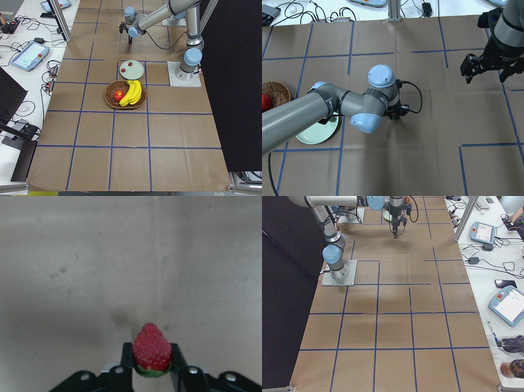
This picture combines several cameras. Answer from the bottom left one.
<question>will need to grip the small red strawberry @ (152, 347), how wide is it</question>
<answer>approx. 2.8 centimeters</answer>
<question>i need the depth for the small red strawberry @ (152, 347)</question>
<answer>approx. 13.5 centimeters</answer>
